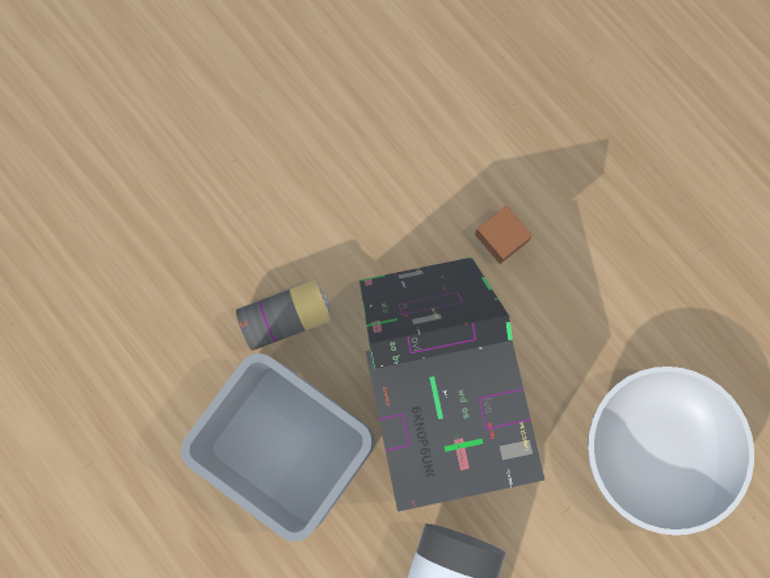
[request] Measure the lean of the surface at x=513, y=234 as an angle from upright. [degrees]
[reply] about 90 deg
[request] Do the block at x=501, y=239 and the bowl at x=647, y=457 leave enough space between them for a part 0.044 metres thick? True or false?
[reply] true
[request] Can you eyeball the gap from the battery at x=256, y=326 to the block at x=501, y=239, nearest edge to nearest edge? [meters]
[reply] about 0.098 metres
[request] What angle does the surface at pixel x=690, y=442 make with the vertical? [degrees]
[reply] about 89 deg
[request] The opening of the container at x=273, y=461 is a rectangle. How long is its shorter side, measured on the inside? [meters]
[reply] about 0.061 metres
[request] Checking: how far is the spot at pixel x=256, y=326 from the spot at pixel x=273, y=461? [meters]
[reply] about 0.079 metres
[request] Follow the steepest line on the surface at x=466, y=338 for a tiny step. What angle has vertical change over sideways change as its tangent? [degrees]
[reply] about 32 deg
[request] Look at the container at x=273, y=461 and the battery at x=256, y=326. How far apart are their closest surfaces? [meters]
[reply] about 0.009 metres
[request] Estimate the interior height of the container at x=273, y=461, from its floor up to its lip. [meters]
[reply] about 0.048 metres
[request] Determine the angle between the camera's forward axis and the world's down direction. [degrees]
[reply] about 11 deg
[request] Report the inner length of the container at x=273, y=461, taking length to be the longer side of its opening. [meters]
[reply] about 0.073 metres
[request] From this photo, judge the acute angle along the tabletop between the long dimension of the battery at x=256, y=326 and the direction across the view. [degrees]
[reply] about 21 deg
